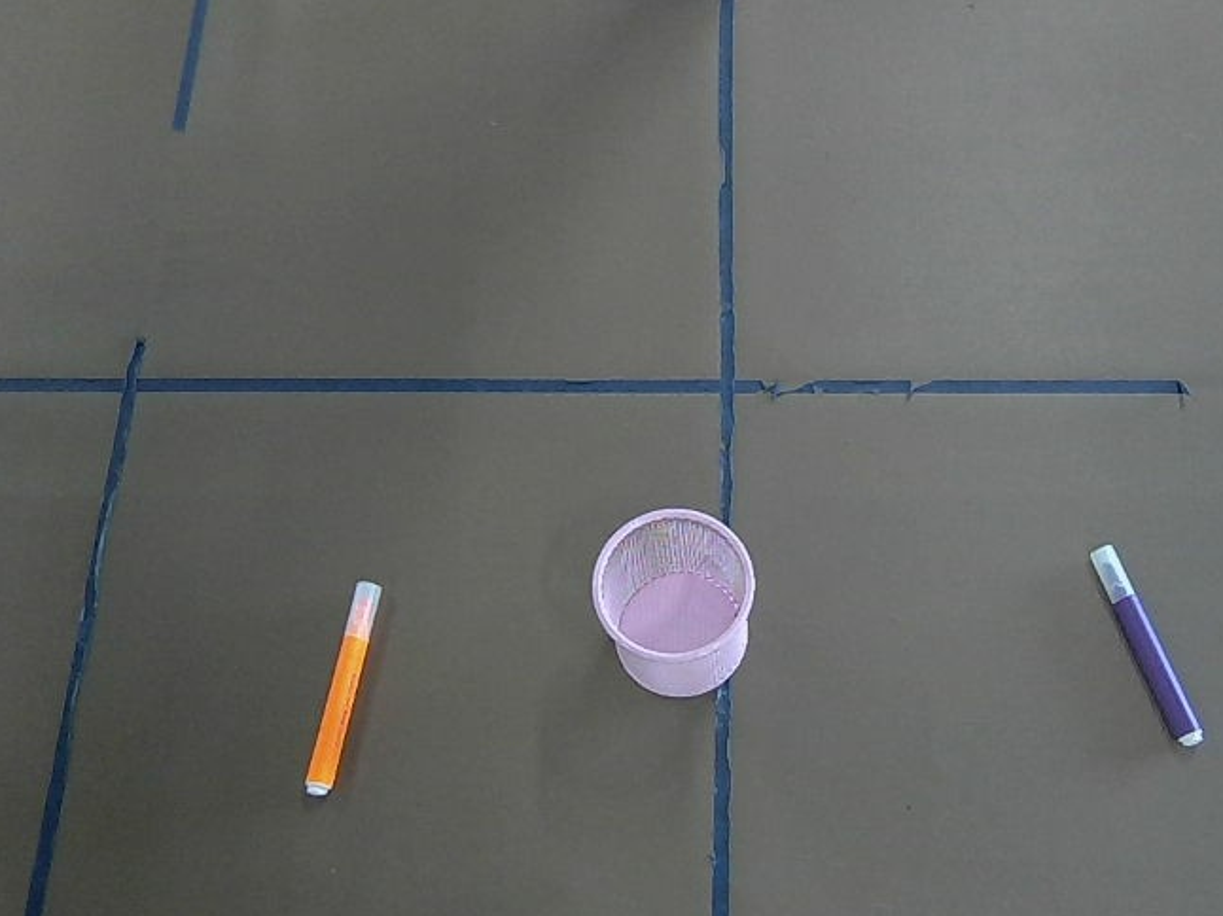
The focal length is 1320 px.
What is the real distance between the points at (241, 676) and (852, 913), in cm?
40.3
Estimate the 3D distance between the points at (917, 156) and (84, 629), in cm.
65.0
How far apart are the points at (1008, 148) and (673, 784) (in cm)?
52.5
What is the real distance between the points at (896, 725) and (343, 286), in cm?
48.8
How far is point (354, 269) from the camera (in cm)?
92.9
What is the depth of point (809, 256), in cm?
93.6
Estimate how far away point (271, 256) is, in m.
0.931
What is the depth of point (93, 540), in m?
0.855
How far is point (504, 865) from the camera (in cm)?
78.4
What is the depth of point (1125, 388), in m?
0.898
